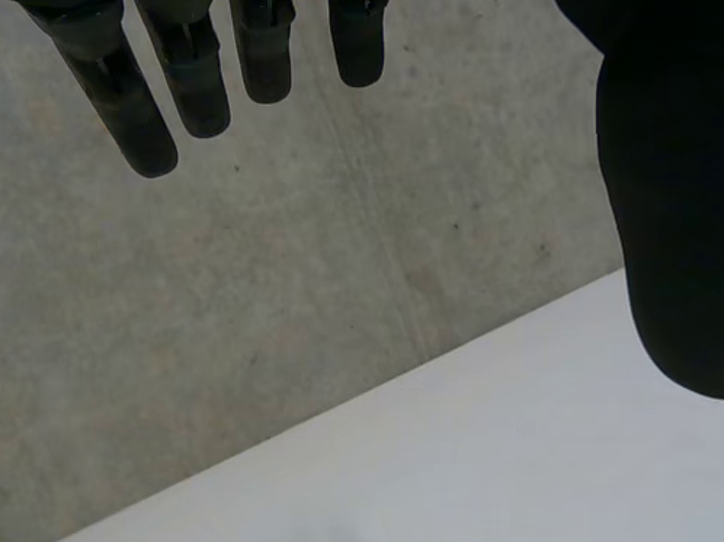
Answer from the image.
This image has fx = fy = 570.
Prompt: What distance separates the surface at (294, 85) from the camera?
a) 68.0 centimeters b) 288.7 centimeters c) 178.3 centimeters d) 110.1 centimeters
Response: a

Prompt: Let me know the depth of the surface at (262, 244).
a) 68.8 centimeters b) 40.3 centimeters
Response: a

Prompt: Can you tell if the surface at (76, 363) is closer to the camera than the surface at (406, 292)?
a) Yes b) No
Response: a

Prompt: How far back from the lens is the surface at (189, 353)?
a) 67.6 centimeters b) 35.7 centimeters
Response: a

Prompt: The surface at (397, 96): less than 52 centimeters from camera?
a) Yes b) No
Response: b

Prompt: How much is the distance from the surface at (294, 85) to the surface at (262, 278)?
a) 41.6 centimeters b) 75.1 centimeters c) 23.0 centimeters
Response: c

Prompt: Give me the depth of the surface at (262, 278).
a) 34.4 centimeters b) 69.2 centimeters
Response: b

